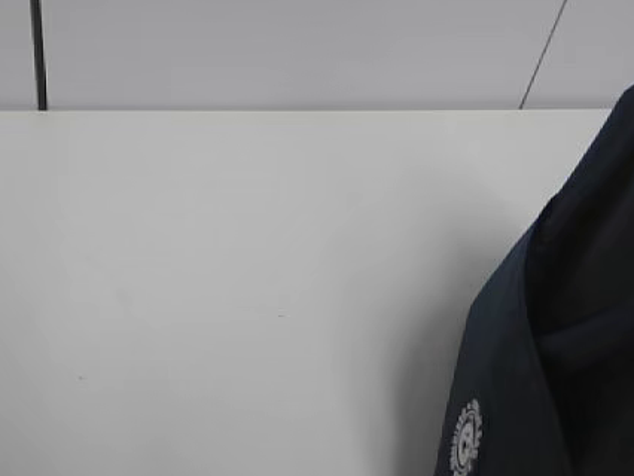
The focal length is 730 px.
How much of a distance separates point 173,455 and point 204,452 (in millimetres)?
12

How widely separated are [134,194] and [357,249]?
0.114 m

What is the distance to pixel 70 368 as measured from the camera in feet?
0.999

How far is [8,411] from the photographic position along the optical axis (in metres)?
0.290

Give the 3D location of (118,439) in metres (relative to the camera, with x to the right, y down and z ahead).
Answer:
(-0.077, 0.078, 0.289)

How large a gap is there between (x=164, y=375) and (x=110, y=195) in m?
0.104

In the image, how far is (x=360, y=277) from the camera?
1.181ft

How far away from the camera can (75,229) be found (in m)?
0.349

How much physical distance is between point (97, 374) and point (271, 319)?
0.077m

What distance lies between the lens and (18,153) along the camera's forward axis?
1.228ft

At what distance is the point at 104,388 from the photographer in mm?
301

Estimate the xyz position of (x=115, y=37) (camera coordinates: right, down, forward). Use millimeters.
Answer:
(-108, -108, 408)

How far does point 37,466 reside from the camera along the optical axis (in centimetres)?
27.8

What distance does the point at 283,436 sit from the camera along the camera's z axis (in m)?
0.300
